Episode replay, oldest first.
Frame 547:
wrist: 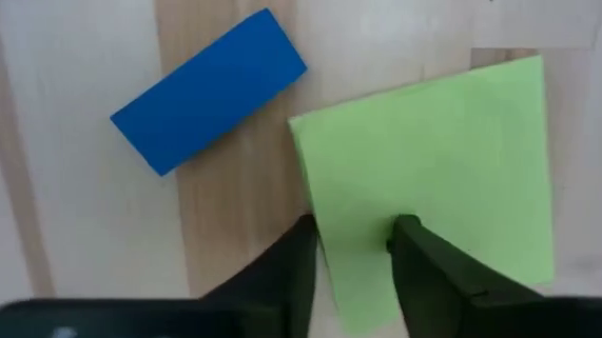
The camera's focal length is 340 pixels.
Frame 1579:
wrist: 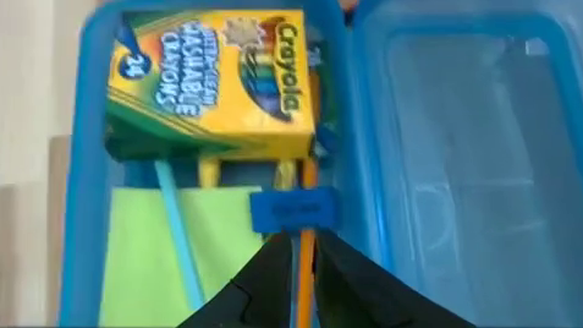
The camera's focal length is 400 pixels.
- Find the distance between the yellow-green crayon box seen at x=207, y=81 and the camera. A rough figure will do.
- 0.18 m
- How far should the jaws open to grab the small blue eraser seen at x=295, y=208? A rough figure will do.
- 0.02 m
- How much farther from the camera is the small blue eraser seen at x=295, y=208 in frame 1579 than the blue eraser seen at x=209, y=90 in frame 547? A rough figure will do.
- 0.11 m
